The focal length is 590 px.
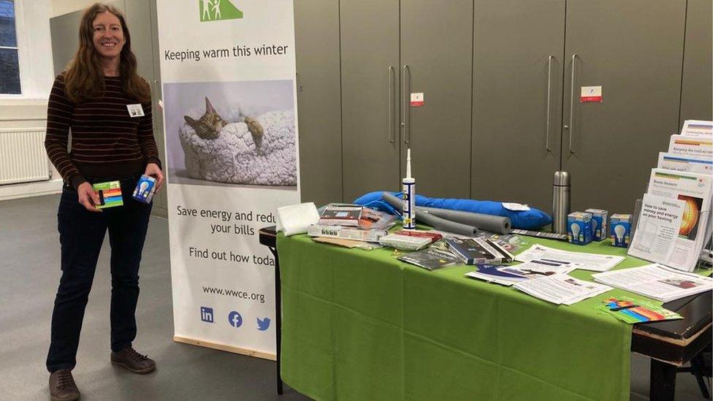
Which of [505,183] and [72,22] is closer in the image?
[505,183]

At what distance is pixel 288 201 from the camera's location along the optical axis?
95.6 inches

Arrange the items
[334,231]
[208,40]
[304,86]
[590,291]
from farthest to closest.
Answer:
1. [304,86]
2. [208,40]
3. [334,231]
4. [590,291]

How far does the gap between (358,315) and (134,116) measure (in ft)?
4.01

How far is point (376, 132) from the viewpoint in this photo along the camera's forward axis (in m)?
4.26

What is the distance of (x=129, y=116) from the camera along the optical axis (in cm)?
229

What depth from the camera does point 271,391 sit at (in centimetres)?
235

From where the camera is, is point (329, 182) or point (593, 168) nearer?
point (593, 168)

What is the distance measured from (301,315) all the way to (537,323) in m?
0.93

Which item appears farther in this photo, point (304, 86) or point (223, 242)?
point (304, 86)

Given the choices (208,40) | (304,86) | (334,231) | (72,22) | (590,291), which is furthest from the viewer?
(72,22)

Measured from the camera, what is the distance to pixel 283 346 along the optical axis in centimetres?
214

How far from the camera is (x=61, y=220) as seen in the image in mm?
2195

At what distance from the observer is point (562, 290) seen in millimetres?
1362

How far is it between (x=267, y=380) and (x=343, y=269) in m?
0.88

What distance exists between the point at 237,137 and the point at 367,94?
195 cm

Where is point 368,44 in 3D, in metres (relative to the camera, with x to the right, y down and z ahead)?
(0.09, -1.11, 4.16)

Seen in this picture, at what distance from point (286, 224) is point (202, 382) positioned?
88 centimetres

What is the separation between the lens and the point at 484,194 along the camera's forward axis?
3.79 meters

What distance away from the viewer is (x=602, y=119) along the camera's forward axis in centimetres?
323

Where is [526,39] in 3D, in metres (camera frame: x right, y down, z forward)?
(0.99, -0.94, 3.42)

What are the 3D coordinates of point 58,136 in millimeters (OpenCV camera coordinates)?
(-1118, -239, 2197)

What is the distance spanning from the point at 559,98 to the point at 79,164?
8.30 feet
